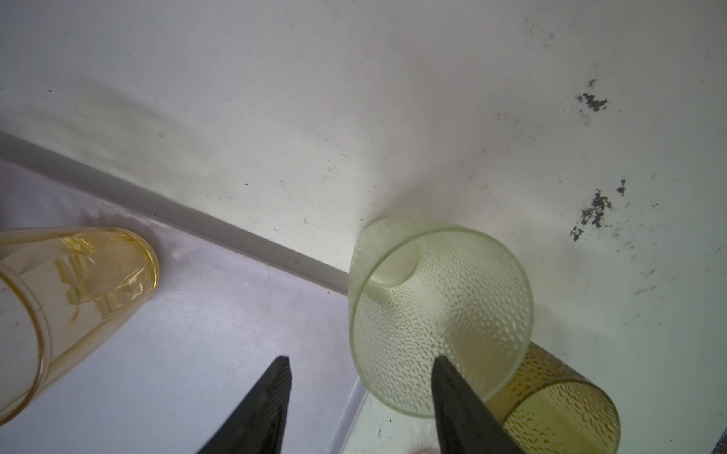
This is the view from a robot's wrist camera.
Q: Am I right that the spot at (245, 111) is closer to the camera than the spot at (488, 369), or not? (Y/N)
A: N.
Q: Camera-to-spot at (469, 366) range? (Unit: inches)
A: 5.0
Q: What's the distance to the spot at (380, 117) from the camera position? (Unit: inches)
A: 7.8
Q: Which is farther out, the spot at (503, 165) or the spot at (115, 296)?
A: spot at (503, 165)
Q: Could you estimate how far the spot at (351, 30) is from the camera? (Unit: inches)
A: 7.3
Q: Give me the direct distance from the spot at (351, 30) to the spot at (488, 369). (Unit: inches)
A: 8.5
